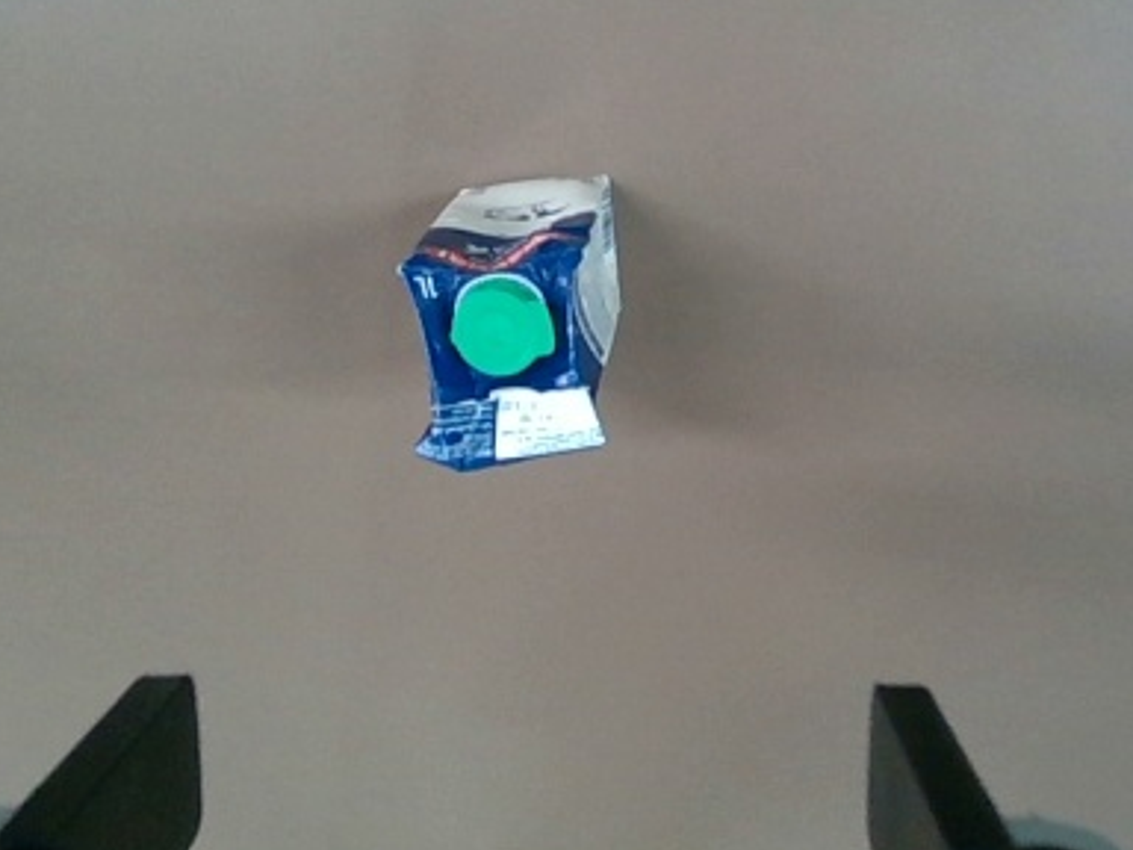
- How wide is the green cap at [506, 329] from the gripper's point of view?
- Roughly 3.3 cm
